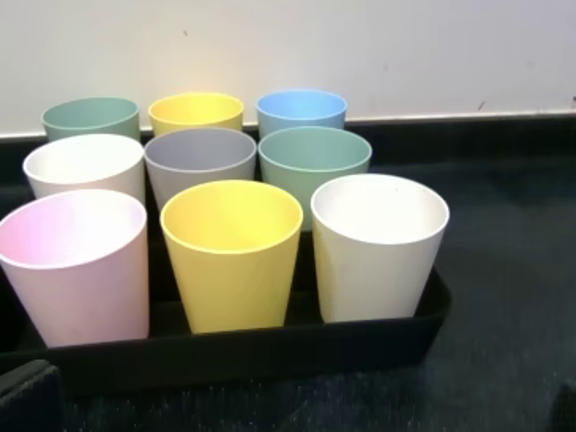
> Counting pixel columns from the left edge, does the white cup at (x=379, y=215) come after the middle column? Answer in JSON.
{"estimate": "yes"}
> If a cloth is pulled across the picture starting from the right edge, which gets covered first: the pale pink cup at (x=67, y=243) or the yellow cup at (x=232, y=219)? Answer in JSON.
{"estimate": "the yellow cup"}
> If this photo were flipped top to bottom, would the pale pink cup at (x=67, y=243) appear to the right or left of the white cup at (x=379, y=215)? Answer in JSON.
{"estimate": "left"}
